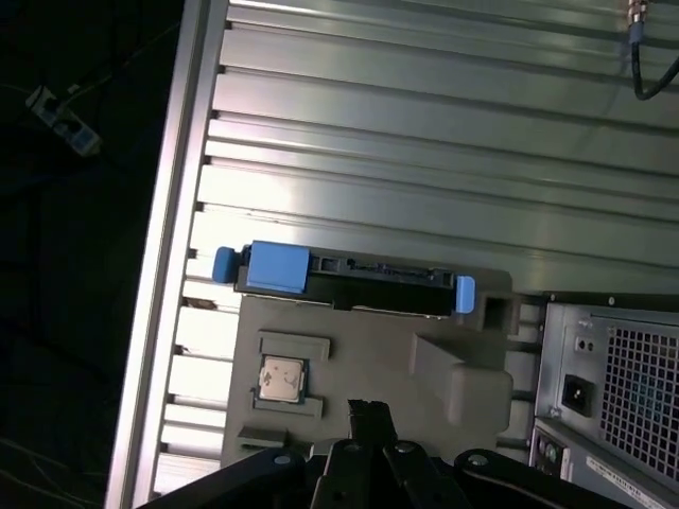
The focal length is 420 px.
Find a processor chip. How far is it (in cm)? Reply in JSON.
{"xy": [281, 375], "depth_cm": 32.4}
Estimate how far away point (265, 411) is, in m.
0.325
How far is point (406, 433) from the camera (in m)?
0.332
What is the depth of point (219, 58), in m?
0.352
